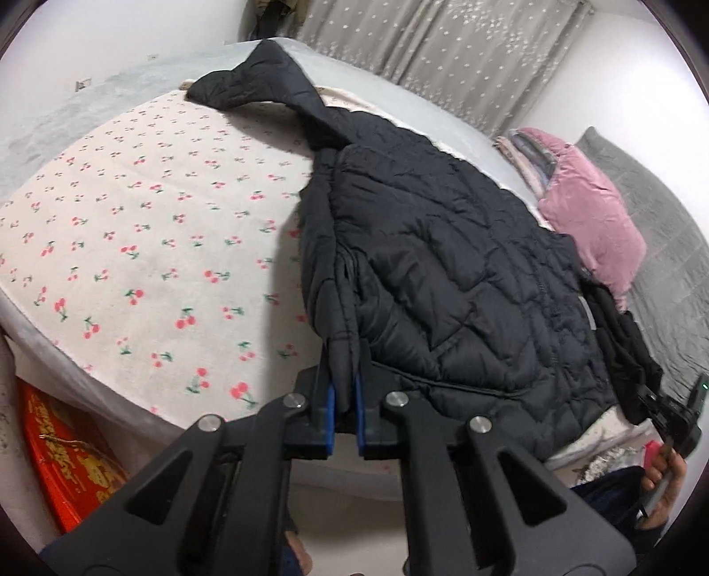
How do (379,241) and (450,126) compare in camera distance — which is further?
(450,126)

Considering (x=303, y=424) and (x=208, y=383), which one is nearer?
(x=303, y=424)

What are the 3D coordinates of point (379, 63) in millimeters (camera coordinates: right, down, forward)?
(314, -1944, 1851)

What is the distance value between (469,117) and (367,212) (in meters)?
2.748

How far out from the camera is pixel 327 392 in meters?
0.087

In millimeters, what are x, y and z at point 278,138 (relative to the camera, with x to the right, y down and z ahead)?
(-101, -213, 362)

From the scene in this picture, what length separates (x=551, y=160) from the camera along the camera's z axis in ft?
2.961

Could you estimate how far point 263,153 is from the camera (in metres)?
0.322

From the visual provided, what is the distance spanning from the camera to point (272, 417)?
0.071 metres

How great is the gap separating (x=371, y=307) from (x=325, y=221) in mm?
75

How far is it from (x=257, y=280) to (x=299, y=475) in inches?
5.88

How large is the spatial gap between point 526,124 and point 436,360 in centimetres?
303.1

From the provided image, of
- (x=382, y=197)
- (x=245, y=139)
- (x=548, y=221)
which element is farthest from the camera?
(x=548, y=221)

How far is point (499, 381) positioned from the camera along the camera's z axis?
173 millimetres

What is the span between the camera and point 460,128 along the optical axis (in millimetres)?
1150

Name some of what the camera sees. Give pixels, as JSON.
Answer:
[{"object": "red box", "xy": [74, 460]}]

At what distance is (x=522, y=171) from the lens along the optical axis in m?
1.112

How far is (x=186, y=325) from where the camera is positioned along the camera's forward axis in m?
0.167
